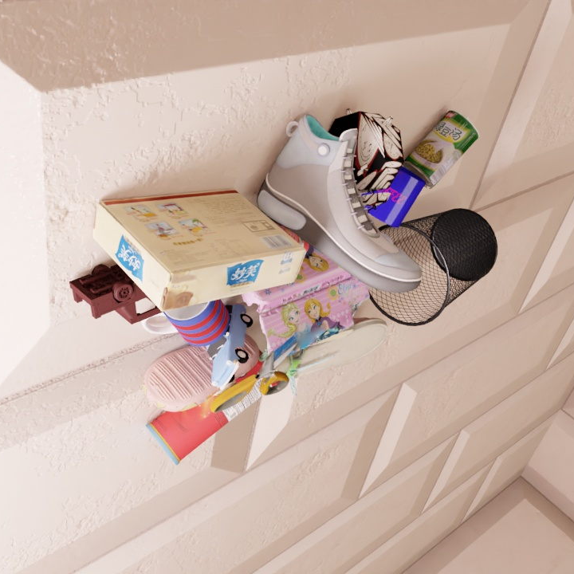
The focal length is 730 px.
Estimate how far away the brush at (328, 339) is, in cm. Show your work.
Edges: (266, 350), (354, 331)
Physical span parallel to the image plane ≈ 15.0 cm
Span in the image = √((354 − 266)² + (350 − 331)²) = 90 px
Distance = focal length × physical span ÷ span in the image = 730 × 15.0 ÷ 90 = 121.7 cm
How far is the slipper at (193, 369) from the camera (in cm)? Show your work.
Edges: (145, 393), (258, 348)
Physical span parallel to the image plane ≈ 18.7 cm
Span in the image = √((258 − 145)² + (393 − 348)²) = 122 px
Distance = focal length × physical span ÷ span in the image = 730 × 18.7 ÷ 122 = 111.9 cm
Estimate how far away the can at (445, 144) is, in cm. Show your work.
Edges: (466, 119), (415, 175)
Physical span parallel to the image plane ≈ 12.6 cm
Span in the image = √((466 − 415)² + (175 − 119)²) = 76 px
Distance = focal length × physical span ÷ span in the image = 730 × 12.6 ÷ 76 = 121.0 cm
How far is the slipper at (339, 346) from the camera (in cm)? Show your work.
Edges: (289, 375), (387, 325)
Physical span parallel to the image plane ≈ 20.4 cm
Span in the image = √((387 − 289)² + (375 − 325)²) = 110 px
Distance = focal length × physical span ÷ span in the image = 730 × 20.4 ÷ 110 = 135.4 cm
